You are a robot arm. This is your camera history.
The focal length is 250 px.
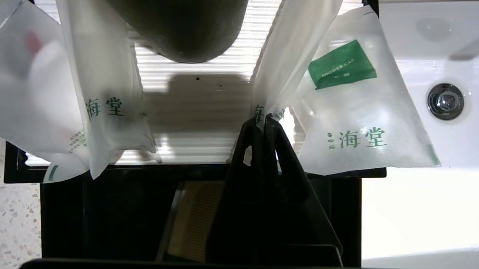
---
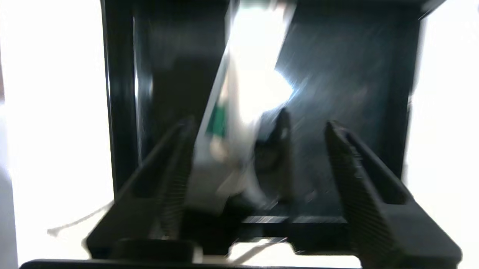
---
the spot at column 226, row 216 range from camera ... 21.5 centimetres
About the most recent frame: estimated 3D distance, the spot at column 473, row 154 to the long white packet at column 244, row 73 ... 21.6 centimetres
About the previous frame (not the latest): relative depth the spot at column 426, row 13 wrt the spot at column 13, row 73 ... 11.6 centimetres
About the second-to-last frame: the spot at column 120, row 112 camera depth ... 12.0 centimetres
